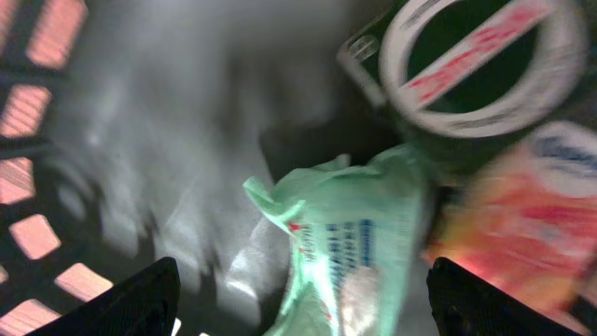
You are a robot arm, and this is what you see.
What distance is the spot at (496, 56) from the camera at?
4.0 in
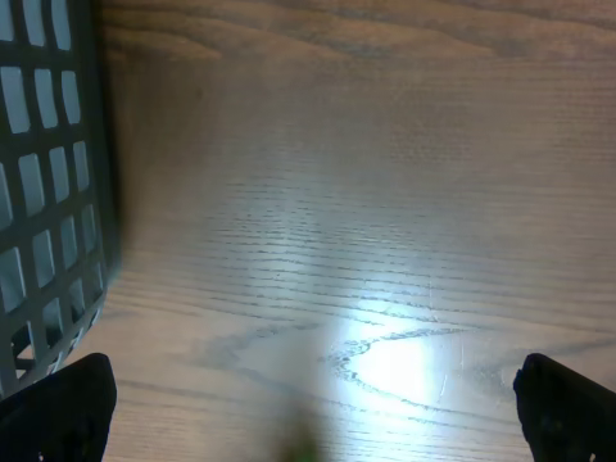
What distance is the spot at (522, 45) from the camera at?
9.3 in
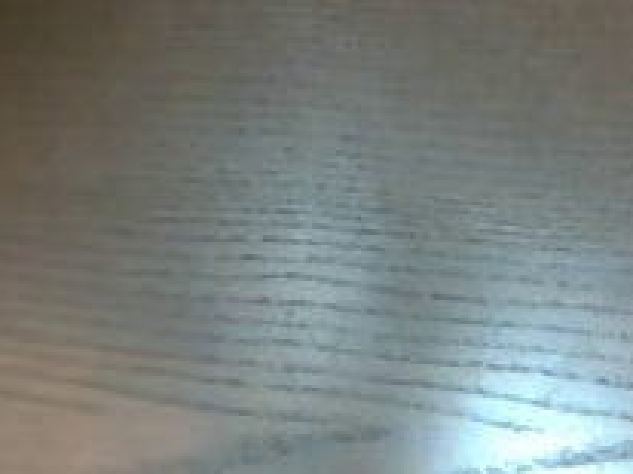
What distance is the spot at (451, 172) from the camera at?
10.9 in
